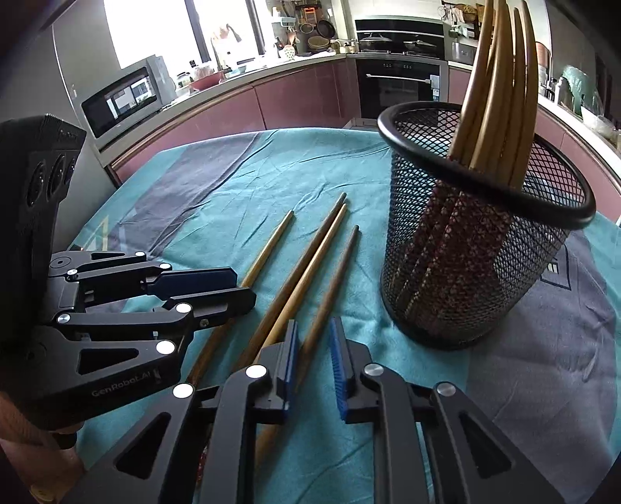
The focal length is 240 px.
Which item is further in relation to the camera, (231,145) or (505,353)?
(231,145)

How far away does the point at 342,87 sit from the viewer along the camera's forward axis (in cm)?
163.6

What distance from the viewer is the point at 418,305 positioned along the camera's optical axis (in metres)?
0.100

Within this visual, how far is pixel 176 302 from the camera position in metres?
0.102

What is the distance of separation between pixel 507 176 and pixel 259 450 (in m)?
0.167

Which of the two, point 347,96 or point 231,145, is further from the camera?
point 347,96

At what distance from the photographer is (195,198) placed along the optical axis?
0.769ft

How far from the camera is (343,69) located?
1.502 m

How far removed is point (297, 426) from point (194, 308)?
0.252ft

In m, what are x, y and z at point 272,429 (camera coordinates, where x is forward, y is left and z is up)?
(0.094, 0.019, -0.077)

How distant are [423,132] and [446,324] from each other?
0.287 ft

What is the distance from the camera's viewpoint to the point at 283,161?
0.804 feet

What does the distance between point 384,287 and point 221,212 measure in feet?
0.530

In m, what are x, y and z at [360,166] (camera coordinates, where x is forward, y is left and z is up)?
(0.215, -0.047, 0.100)

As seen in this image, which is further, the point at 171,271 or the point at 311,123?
the point at 311,123

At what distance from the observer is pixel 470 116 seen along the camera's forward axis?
0.236 ft

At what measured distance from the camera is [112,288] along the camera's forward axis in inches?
3.95
